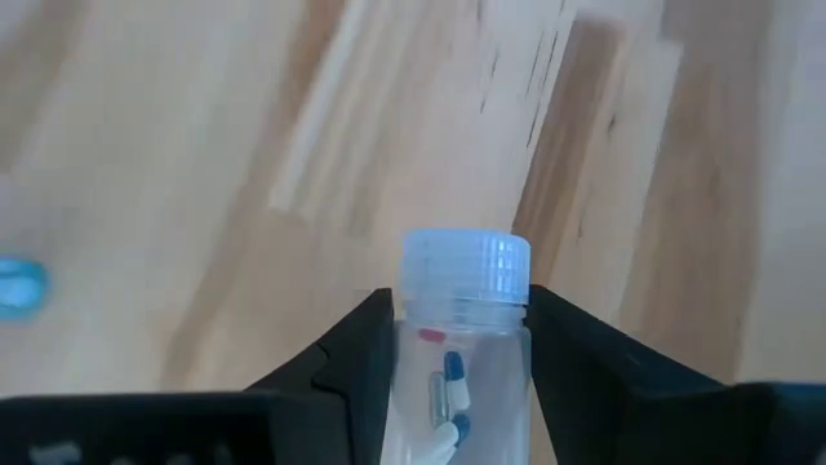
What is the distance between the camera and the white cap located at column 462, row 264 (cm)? ~10 centimetres
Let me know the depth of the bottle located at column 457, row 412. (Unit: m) ~0.10 metres
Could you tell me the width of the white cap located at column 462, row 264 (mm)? ~16 millimetres
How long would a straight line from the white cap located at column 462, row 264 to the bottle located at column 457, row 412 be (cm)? ~3 centimetres
